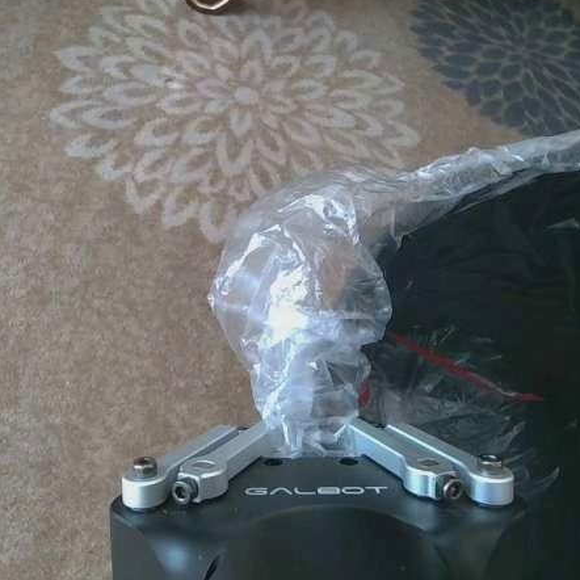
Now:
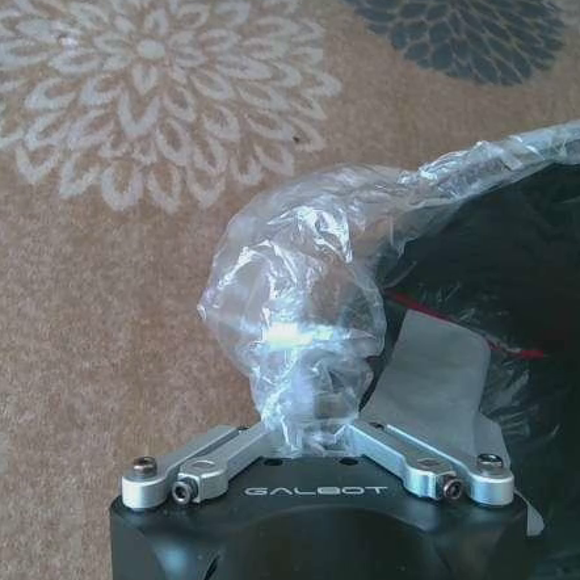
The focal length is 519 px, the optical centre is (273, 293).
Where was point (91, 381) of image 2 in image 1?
[185, 399]
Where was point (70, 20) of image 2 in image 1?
[176, 66]
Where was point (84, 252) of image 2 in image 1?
[183, 279]
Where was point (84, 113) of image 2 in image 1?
[186, 151]
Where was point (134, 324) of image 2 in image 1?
[225, 350]
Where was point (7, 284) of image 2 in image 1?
[114, 303]
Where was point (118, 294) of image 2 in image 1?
[212, 320]
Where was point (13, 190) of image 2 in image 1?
[122, 218]
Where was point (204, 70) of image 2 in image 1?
[294, 117]
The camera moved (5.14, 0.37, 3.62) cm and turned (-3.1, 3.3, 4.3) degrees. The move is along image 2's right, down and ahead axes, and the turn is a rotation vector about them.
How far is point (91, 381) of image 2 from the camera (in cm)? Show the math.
In image 1: (185, 399)
Lens distortion: small
Corrected for the turn = (185, 399) rotated by (3.1, -3.3, -4.3) degrees = (162, 378)
Shift in x = 162 - 91 = 71 px
Pixels from centre = 162 - 273 = -111 px
Depth = (focal length * move right - pixels from centre * move ahead) / shift = (519 * 5.14 - (-111) * 3.62) / 71 = (2667.66 - (-401.82)) / 71 = 3069.48 / 71 = 43.2 cm
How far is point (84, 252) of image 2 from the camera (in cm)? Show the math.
In image 1: (183, 279)
Lens distortion: small
Corrected for the turn = (183, 279) rotated by (3.1, -3.3, -4.3) degrees = (150, 259)
Shift in x = 150 - 84 = 66 px
Pixels from centre = 150 - 273 = -123 px
Depth = (focal length * move right - pixels from centre * move ahead) / shift = (519 * 5.14 - (-123) * 3.62) / 66 = (2667.66 - (-445.26)) / 66 = 3112.92 / 66 = 47.2 cm
